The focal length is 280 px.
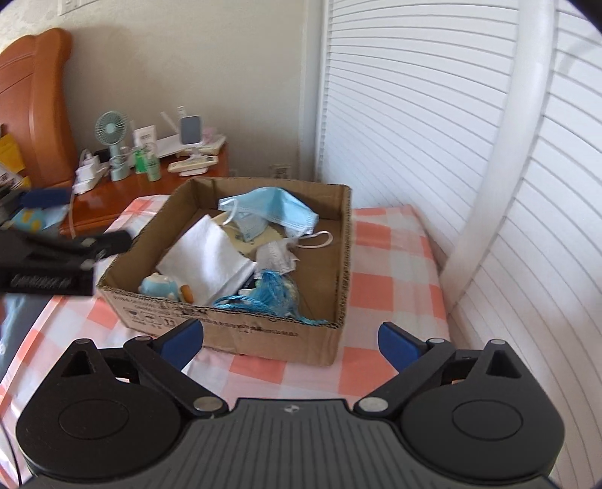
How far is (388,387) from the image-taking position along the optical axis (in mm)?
62

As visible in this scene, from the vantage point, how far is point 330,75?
0.738m

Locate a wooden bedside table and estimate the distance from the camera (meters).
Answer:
(124, 196), 0.636 meters

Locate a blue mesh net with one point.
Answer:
[263, 297]

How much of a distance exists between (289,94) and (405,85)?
0.550m

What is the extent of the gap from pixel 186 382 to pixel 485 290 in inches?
13.75

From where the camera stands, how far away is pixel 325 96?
0.816m

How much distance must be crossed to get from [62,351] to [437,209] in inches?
23.61

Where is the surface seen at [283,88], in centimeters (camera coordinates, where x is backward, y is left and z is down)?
(-83.9, 2.8, -58.3)

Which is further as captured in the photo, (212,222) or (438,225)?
(438,225)

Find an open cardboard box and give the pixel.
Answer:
(241, 331)

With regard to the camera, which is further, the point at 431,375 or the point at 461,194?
the point at 461,194

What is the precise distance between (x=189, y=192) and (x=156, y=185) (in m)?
0.334

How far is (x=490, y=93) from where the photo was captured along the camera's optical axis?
0.791ft

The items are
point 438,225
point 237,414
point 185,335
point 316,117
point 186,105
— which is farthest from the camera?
point 316,117

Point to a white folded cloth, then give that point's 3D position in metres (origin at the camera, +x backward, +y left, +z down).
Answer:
[207, 260], at (-0.322, 0.099, 0.002)

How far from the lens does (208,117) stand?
0.856 m

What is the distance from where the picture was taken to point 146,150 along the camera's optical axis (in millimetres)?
626

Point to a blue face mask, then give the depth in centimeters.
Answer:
[275,211], 40.7 centimeters

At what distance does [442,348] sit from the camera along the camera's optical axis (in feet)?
0.264

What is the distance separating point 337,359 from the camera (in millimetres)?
275

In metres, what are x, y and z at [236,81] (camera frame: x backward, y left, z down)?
(-0.790, 0.185, -0.589)

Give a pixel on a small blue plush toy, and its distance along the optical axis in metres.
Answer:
(160, 286), 0.273 metres
